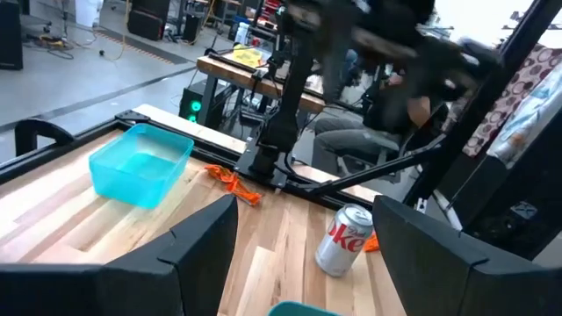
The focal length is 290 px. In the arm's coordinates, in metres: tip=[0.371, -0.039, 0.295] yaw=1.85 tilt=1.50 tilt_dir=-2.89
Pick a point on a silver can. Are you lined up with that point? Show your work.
Silver can: at (349, 229)
Spot straight below the gripper: below the picture
Error right in the picture: about 0.169 m
Error up in the picture: about 0.284 m
Picture right, in the arm's axes = (cos(yaw), sin(yaw)) = (cos(1.85), sin(1.85)) = (-0.276, 0.961)
Picture up, in the arm's axes = (-sin(yaw), cos(yaw)) = (-0.961, -0.276)
Move = error right * picture right + error up * picture up = 0.169 * (-0.276, 0.961) + 0.284 * (-0.961, -0.276) = (-0.320, 0.084) m
New position = tip + move = (0.371, -0.039) + (-0.320, 0.084) = (0.051, 0.045) m
Length of the move = sqrt((-0.320)^2 + 0.084^2) = 0.331 m
Lined up (within 0.02 m)? 0.331 >= 0.02, so no
